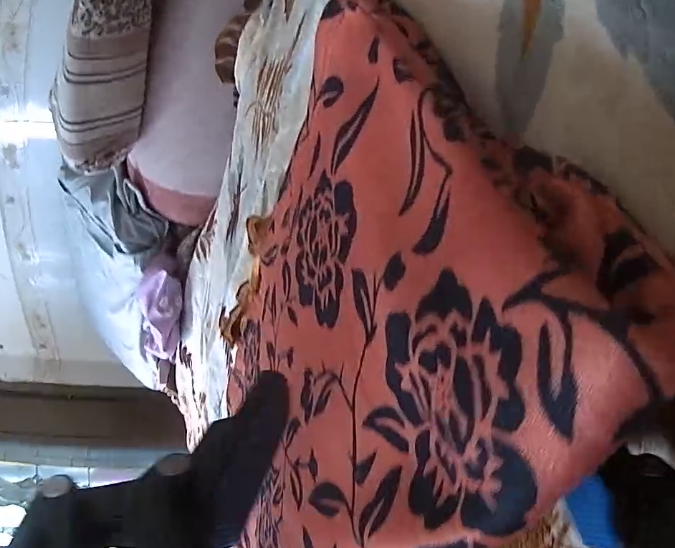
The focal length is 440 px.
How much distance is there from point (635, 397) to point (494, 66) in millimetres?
116

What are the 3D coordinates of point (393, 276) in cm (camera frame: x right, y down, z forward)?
(1.7, 0.1, 13.8)

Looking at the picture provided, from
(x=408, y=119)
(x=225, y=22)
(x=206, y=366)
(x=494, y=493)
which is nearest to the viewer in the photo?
(x=494, y=493)

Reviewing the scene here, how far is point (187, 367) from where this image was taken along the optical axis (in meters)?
0.913

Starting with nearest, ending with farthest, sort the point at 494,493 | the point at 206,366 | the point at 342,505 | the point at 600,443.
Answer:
the point at 600,443 < the point at 494,493 < the point at 342,505 < the point at 206,366

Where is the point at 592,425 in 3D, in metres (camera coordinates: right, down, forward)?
(0.042, 0.026, 0.062)

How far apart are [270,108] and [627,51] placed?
0.401 m

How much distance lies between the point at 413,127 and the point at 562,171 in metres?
0.051

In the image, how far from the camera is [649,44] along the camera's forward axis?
0.073 m

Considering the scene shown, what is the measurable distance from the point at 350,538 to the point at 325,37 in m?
0.236

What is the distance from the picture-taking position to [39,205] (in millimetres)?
973

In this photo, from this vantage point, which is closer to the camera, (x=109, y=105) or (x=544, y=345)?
(x=544, y=345)

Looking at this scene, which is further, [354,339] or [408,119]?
[354,339]

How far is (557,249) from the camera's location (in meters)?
0.076

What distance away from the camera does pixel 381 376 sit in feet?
0.466

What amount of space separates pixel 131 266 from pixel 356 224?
2.593ft

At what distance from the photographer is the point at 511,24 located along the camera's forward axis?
0.395ft

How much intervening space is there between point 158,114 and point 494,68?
0.661 m

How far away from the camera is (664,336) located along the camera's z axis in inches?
2.22

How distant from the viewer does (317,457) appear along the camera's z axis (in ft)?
0.613

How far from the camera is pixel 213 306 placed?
0.689 m

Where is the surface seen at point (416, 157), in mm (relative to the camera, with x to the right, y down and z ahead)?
(23, -34, 124)

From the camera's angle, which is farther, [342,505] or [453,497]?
[342,505]
